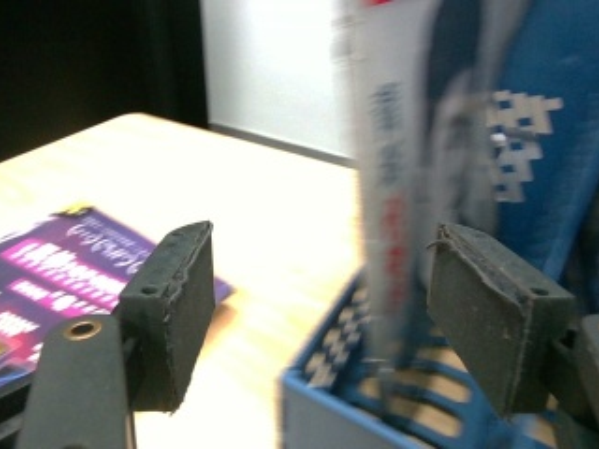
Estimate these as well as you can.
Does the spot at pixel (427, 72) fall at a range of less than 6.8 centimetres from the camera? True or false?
false
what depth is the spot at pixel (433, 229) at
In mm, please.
210 millimetres
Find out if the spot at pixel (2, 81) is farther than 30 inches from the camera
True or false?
true
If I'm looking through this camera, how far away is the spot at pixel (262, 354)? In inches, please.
10.7 inches
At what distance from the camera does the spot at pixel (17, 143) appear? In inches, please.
54.0 inches
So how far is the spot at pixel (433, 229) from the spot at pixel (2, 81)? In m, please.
1.538 metres
